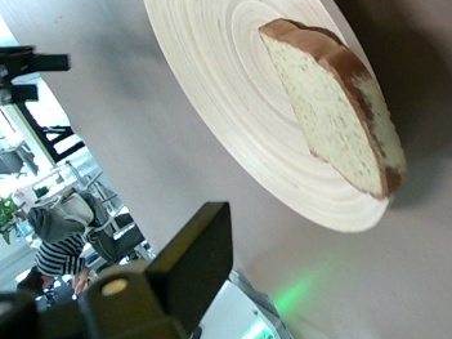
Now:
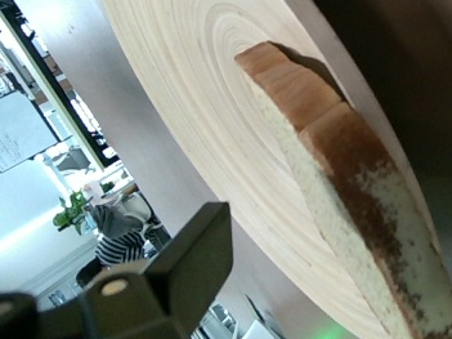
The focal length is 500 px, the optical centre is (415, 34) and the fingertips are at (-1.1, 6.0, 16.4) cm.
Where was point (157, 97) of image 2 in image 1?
[176, 65]
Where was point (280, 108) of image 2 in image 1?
[303, 50]
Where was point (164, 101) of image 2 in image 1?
[181, 68]
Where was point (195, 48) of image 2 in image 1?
[214, 26]
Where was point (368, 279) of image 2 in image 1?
[352, 148]
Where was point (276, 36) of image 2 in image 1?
[287, 14]
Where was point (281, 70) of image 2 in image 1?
[296, 33]
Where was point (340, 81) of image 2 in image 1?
[340, 34]
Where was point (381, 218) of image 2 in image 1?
[364, 101]
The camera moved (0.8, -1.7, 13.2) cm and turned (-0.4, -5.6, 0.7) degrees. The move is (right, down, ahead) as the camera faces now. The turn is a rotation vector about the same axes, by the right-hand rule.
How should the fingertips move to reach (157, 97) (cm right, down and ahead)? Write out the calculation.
Same point in image 1: (176, 65)
Lens distortion: small
With the camera's turn undone = (176, 65) rotated by (0.4, 5.6, -0.7) degrees = (234, 63)
Shift in x = 234 − 157 = 77 px
Pixels from centre = 234 − 415 = -181 px
Depth = (focal length × move right − pixels from centre × move ahead) / shift = (500 × 0.8 − (-181) × 13.2) / 77 = (400 − (-2389.2)) / 77 = 2789.2 / 77 = 36.2 cm
Right of the camera = (x − centre x) × depth / focal length = (157 − 415) × 36.2 / 500 = -18.7 cm
Down from the camera = (y − centre y) × depth / focal length = (97 − 34) × 36.2 / 500 = 4.6 cm
From the fingertips = (right, down, depth) − fingertips = (-18.7, 4.6, 36.2) − (-1.1, 6.0, 16.4) = (-17.6, -1.4, 19.8) cm
Would the fingertips close on that exact spot? no
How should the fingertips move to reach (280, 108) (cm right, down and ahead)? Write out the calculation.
Same point in image 1: (303, 50)
Lens distortion: small
With the camera's turn undone = (303, 50) rotated by (0.4, 5.6, -0.7) degrees = (354, 47)
Shift in x = 354 − 280 = 74 px
Pixels from centre = 354 − 415 = -61 px
Depth = (focal length × move right − pixels from centre × move ahead) / shift = (500 × 0.8 − (-61) × 13.2) / 74 = (400 − (-805.2)) / 74 = 1205.2 / 74 = 16.3 cm
Right of the camera = (x − centre x) × depth / focal length = (280 − 415) × 16.3 / 500 = -4.4 cm
Down from the camera = (y − centre y) × depth / focal length = (108 − 34) × 16.3 / 500 = 2.4 cm
From the fingertips = (right, down, depth) − fingertips = (-4.4, 2.4, 16.3) − (-1.1, 6.0, 16.4) = (-3.3, -3.6, -0.1) cm
Would the fingertips close on that exact spot? no
